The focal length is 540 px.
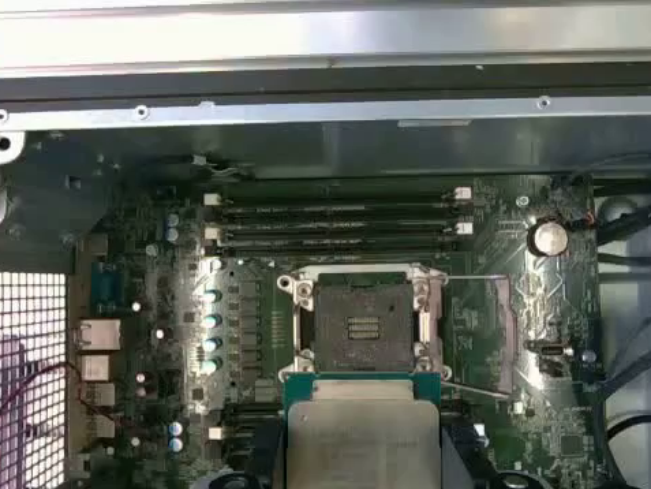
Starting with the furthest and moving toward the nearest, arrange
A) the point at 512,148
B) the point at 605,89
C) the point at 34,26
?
1. the point at 34,26
2. the point at 512,148
3. the point at 605,89

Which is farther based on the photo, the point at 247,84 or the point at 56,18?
the point at 56,18

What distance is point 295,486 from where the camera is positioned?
0.156 metres

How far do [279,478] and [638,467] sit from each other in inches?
11.45

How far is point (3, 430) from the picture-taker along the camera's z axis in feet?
0.784

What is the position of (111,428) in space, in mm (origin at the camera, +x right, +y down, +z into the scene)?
(-123, 105, 311)

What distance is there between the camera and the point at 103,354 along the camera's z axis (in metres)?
0.303

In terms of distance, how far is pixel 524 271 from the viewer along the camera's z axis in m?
0.326

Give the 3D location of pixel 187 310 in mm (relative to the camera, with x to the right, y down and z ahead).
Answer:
(-83, 40, 330)

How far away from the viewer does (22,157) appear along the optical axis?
19.5cm

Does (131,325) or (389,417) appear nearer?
(389,417)

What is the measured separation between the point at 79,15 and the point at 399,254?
26.9cm

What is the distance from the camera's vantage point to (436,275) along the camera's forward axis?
32.5 cm

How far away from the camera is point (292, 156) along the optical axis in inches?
11.52

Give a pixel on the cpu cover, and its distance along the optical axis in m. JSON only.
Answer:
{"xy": [507, 329], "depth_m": 0.324}

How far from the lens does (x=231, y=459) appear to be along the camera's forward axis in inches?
12.38

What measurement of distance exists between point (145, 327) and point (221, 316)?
4.7cm

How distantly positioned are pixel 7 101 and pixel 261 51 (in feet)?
0.659
